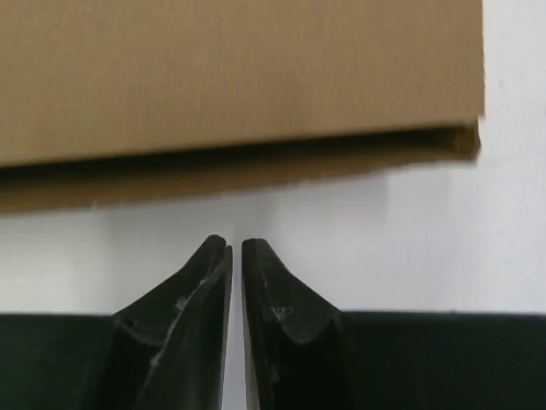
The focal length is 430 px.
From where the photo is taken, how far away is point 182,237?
16.9 cm

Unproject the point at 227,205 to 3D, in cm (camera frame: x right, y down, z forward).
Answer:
(-1.8, 0.0, 17.0)

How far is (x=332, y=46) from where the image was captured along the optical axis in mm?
105

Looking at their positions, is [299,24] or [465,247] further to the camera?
[465,247]

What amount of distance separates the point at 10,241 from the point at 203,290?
109 mm

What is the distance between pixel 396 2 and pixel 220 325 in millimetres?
89

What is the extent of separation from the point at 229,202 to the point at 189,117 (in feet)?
0.224

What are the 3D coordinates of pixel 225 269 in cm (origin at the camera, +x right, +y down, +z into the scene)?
(-1.3, 1.7, 11.3)

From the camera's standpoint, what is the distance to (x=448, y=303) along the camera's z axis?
7.55 inches

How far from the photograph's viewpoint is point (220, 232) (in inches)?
6.75

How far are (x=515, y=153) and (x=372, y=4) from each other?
11.5cm

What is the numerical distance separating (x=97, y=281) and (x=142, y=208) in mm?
35

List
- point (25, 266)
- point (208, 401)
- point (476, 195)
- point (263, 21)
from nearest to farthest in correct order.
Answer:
point (208, 401), point (263, 21), point (25, 266), point (476, 195)

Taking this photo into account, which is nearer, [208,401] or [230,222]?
[208,401]

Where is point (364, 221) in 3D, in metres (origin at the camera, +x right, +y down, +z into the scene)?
(0.037, 0.007, 0.180)

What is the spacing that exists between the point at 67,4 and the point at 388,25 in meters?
0.078

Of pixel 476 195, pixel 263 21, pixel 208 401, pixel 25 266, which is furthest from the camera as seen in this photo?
pixel 476 195

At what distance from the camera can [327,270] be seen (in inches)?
7.12

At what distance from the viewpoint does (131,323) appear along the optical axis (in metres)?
0.072

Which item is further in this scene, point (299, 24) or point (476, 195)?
point (476, 195)

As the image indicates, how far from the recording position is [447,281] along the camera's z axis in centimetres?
19.0

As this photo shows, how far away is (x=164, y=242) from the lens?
0.553ft

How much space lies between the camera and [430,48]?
10.7cm
